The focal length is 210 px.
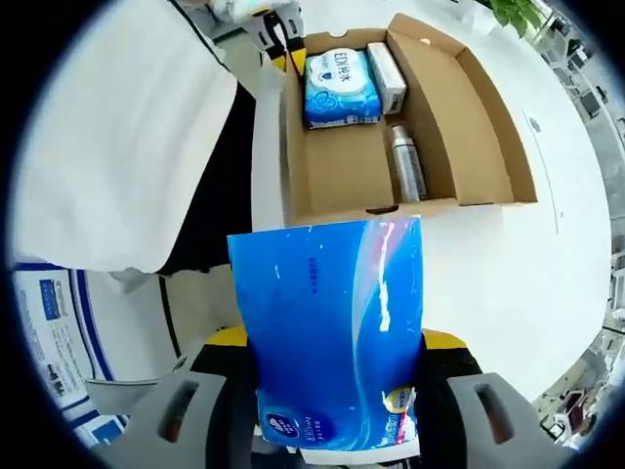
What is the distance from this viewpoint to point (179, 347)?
1.129 meters

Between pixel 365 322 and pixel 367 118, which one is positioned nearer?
pixel 365 322

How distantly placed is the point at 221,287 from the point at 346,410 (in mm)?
1238

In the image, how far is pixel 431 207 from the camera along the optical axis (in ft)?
0.560

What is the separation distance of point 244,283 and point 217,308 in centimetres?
128.2

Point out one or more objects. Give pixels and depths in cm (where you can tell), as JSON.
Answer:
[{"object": "green plant", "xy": [513, 10]}, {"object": "box", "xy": [342, 166], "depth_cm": 26.5}, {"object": "soft blue tissue pack", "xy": [332, 332], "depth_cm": 7.3}]

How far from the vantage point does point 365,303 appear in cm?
7.2

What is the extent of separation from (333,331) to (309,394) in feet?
0.112

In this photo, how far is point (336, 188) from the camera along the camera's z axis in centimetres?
26.5

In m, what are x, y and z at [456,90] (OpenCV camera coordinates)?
(0.184, -0.212, 0.191)

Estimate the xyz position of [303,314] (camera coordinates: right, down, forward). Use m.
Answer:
(-0.009, 0.028, 0.074)

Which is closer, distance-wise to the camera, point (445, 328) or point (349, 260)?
point (349, 260)

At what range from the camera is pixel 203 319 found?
3.653ft

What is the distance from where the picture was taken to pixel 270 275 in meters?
0.074

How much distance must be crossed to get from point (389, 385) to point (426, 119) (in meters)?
0.243

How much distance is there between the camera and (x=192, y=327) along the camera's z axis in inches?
44.18

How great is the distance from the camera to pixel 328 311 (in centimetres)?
7.3

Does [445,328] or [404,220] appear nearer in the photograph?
[404,220]
